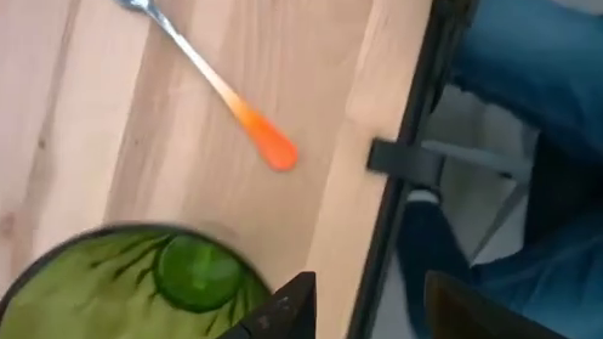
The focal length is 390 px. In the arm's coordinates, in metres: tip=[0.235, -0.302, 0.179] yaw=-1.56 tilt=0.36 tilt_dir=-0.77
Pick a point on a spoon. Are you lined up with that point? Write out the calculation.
Spoon: pixel (276, 147)
Going straight down, the gripper lands at: (283, 219)
Gap right in the picture ≈ -0.005 m
Gap up in the picture ≈ 0.054 m
Picture right, in the arm's axes = (cos(yaw), sin(yaw)) = (cos(-1.56), sin(-1.56)) = (0.011, -1.000)
Picture up, in the arm's axes = (-sin(yaw), cos(yaw)) = (1.000, 0.011)
Move = gap right × picture right + gap up × picture up = -0.005 × (0.011, -1.000) + 0.054 × (1.000, 0.011) = (0.054, 0.006) m
Goal = tip + move = (0.235, -0.302) + (0.054, 0.006) = (0.289, -0.296) m
Distance to move = √(0.054² + 0.006²) = 0.054 m
Lined up (within 0.02 m)? 0.054 ≥ 0.02, so no
